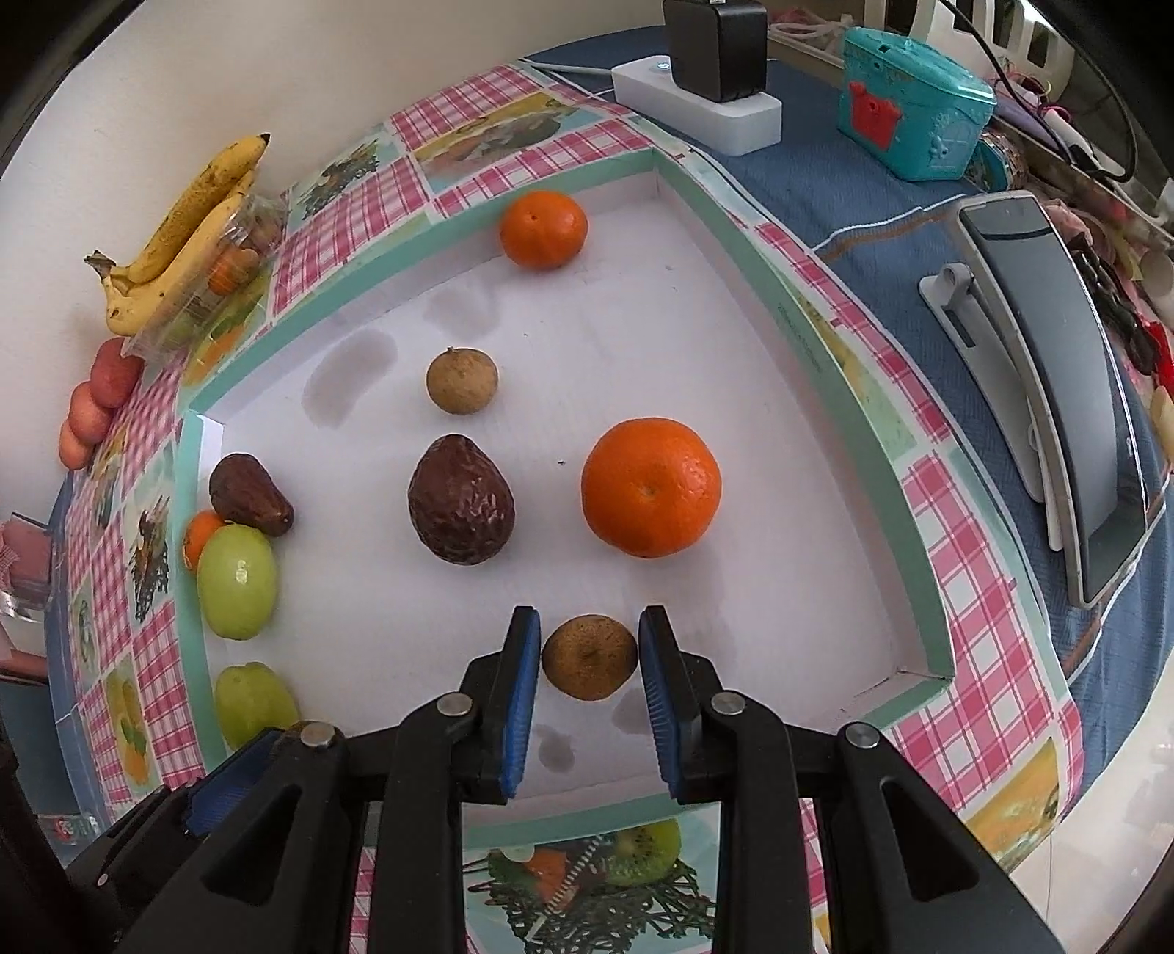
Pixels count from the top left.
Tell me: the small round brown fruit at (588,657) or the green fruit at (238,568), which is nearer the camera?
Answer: the small round brown fruit
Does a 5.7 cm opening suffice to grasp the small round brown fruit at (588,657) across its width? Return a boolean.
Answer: true
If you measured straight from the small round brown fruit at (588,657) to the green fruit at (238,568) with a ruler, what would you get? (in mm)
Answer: ~143 mm
